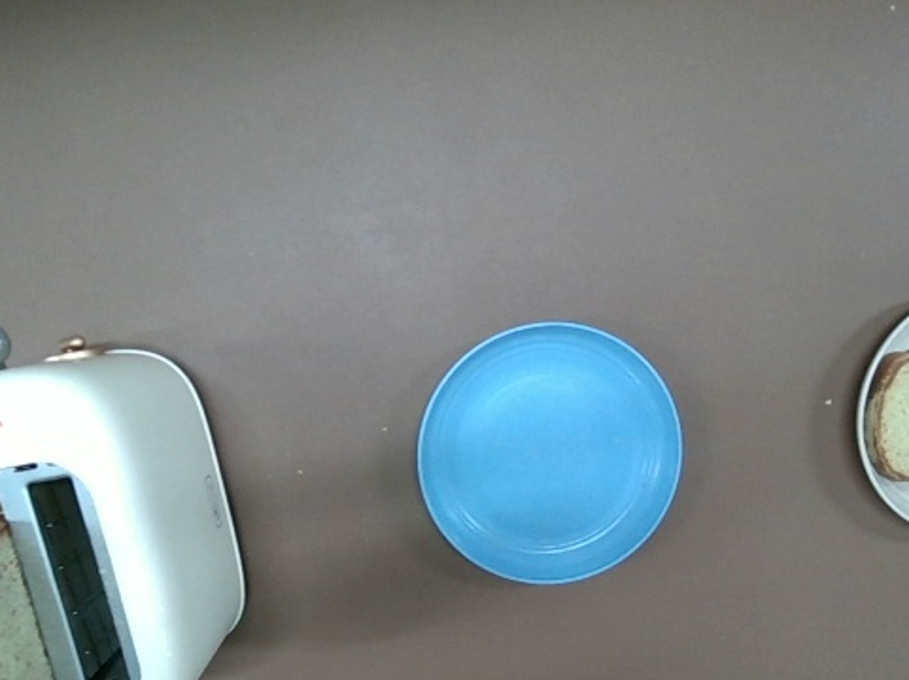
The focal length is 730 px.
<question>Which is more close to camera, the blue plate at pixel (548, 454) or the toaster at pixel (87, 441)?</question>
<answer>The toaster.</answer>
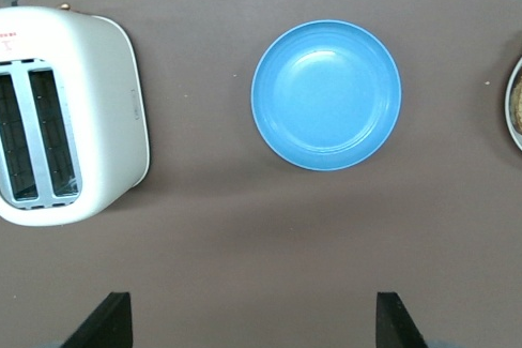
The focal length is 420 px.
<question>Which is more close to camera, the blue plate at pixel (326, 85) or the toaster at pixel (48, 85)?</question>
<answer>The toaster.</answer>
